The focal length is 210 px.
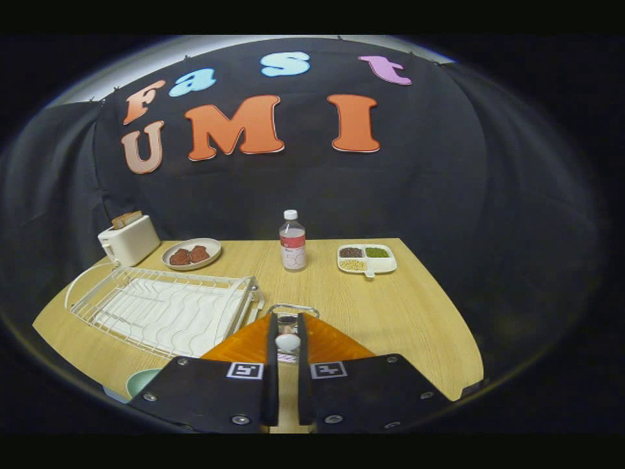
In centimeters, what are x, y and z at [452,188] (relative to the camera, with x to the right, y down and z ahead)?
(52.9, -19.7, 65.3)

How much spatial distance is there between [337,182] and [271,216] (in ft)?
0.852

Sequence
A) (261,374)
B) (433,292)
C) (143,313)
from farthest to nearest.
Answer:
(433,292) > (143,313) > (261,374)

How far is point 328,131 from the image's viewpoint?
22.92 inches

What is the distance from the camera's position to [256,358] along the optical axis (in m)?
0.079

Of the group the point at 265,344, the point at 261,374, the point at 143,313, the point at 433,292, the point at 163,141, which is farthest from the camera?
the point at 163,141

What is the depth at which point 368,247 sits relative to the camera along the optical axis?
0.633m

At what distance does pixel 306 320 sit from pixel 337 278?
1.284 ft

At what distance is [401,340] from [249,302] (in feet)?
0.972

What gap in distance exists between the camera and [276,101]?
530mm

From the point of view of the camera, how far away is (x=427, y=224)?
0.720 meters

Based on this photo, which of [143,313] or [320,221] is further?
[320,221]

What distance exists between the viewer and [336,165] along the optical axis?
2.085 ft

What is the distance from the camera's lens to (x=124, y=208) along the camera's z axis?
27.88 inches

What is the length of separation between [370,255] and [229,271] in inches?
15.37

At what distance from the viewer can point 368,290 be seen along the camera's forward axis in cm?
45.8

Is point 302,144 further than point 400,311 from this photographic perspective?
Yes

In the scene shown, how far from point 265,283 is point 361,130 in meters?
0.576

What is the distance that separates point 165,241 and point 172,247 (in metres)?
0.151

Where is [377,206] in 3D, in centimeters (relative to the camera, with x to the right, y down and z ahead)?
(22.4, -11.0, 69.6)

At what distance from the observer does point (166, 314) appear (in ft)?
1.114

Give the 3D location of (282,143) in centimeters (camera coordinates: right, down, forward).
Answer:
(-8.4, -32.3, 60.1)

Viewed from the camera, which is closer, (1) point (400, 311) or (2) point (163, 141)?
(1) point (400, 311)
